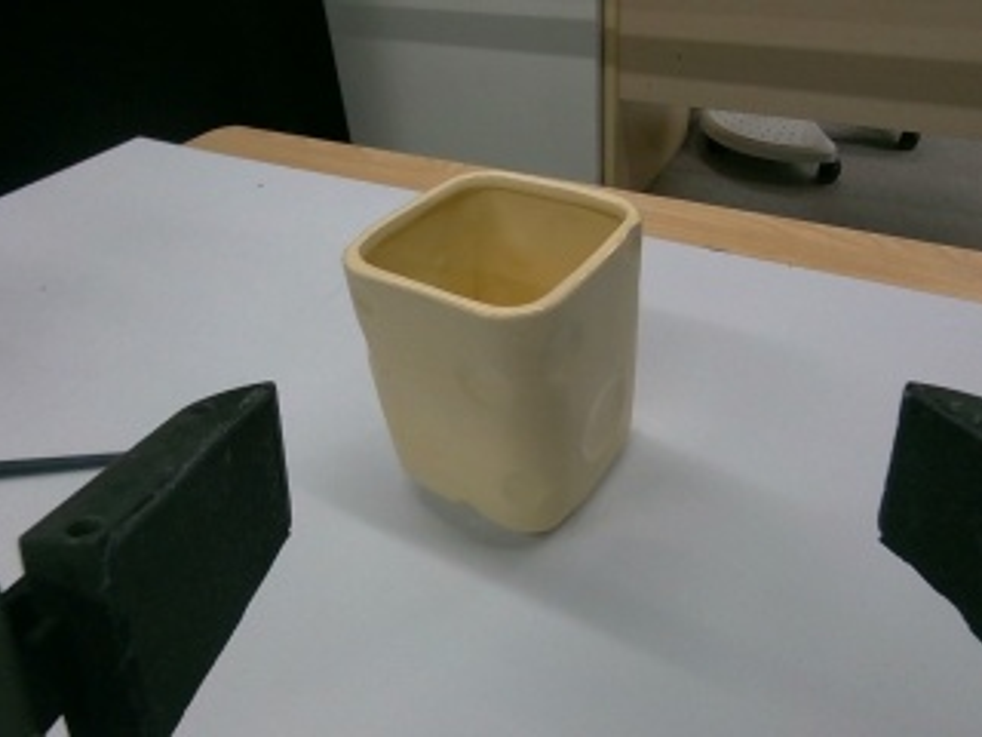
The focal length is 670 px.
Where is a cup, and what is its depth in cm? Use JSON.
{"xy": [489, 271], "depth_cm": 27.7}
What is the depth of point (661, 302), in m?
0.367
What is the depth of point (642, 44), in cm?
137.8
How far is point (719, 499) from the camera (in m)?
0.263
